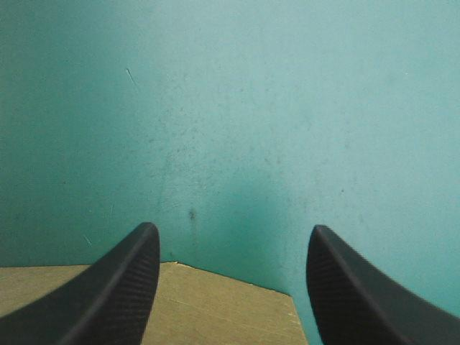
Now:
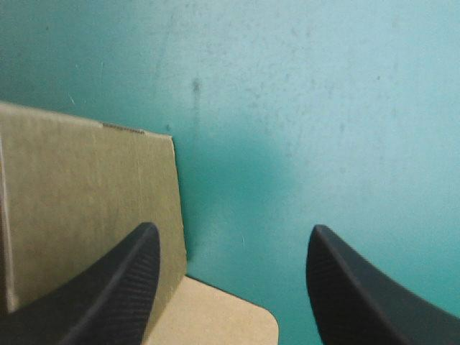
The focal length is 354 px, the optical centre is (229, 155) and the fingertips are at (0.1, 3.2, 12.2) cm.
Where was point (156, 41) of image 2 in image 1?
[155, 182]
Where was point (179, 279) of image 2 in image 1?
out of view
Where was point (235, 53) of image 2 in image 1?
[221, 184]
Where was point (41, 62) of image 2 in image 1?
[60, 212]
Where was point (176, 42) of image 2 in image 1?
[172, 180]
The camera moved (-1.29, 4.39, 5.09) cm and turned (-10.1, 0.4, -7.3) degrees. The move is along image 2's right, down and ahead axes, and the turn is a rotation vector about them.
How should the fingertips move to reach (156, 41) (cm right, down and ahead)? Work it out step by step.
Match in image 1: (155, 182)
Lens distortion: small
Corrected for the turn = (155, 182) rotated by (10.1, -0.4, 7.3) degrees = (153, 110)
Shift in y = 110 - 41 = 69 px
Pixels from centre = 110 - 155 = -45 px
Depth = (focal length * move down - pixels from centre * move ahead) / shift = (354 * 4.39 - (-45) * 5.09) / 69 = (1554.06 - (-229.05)) / 69 = 1783.11 / 69 = 25.8 cm
Right of the camera = (x - centre x) * depth / focal length = (156 - 229) * 25.8 / 354 = -5.3 cm
Down from the camera = (y - centre y) * depth / focal length = (41 - 155) * 25.8 / 354 = -8.3 cm
From the fingertips = (right, down, depth) - fingertips = (-5.3, -8.3, 25.8) - (0.1, 3.2, 12.2) = (-5.4, -11.5, 13.6) cm
Would the fingertips close on that exact spot? no
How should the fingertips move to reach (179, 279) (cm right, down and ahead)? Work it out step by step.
Match in image 1: out of view, so can't triangulate
Depth ~ 26.8 cm
Right of the camera = (x - centre x) * depth / focal length = (179 - 229) * 26.8 / 354 = -3.8 cm
Down from the camera = (y - centre y) * depth / focal length = (279 - 155) * 26.8 / 354 = 9.4 cm
From the fingertips = (right, down, depth) - fingertips = (-3.8, 9.4, 26.8) - (0.1, 3.2, 12.2) = (-3.9, 6.2, 14.6) cm
Would the fingertips close on that exact spot? no
